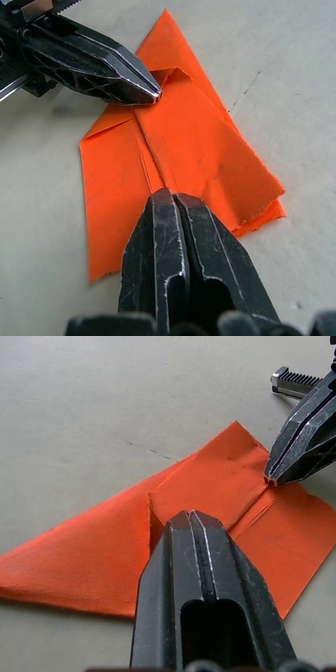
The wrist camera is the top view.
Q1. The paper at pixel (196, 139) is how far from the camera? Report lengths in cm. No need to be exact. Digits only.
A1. 12

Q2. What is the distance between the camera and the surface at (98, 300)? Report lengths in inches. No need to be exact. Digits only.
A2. 4

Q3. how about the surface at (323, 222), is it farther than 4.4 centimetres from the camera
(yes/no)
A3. yes

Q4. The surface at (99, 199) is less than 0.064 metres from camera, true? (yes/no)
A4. no

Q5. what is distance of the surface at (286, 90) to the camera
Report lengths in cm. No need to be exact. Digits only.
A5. 12

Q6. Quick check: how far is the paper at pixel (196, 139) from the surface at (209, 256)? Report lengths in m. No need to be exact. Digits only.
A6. 0.07

